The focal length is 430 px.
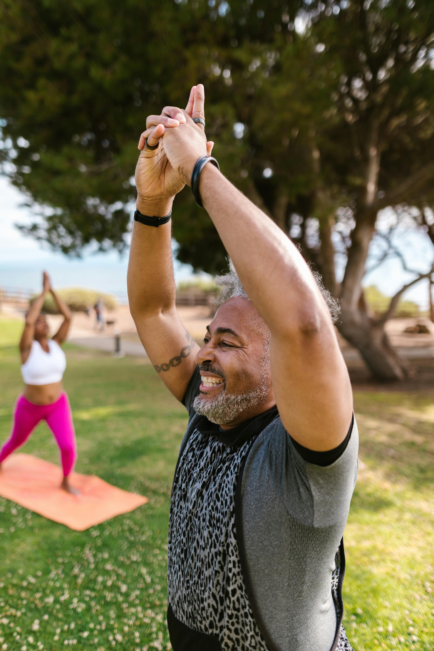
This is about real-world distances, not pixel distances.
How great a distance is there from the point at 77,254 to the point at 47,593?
878cm

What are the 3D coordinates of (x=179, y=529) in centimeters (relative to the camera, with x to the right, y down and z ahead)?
(-13, 73, 154)

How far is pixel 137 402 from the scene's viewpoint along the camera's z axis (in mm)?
8984

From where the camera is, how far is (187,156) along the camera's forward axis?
114 centimetres

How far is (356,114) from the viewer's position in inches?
385

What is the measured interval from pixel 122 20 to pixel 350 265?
680 centimetres

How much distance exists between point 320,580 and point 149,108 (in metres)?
8.63

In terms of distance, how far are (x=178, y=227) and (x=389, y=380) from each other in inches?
253

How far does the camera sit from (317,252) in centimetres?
1160

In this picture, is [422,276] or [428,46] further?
[422,276]

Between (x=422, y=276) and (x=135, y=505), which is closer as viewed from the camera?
(x=135, y=505)

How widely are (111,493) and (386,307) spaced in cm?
2655

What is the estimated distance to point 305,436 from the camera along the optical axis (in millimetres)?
966

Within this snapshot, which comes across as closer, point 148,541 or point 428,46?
point 148,541

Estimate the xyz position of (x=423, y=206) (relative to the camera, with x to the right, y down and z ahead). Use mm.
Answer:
(5504, -3174, 11500)

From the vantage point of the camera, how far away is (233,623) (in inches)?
49.4

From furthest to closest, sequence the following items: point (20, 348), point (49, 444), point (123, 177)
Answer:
point (123, 177) → point (49, 444) → point (20, 348)

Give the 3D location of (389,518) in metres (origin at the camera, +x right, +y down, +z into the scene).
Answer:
(1.73, 1.95, 4.34)

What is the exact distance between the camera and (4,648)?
8.57 ft

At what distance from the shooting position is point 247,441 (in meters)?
1.37

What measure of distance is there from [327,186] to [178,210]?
4.06m

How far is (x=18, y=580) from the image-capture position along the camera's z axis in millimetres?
3268

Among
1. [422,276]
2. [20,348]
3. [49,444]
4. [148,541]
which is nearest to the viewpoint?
[148,541]
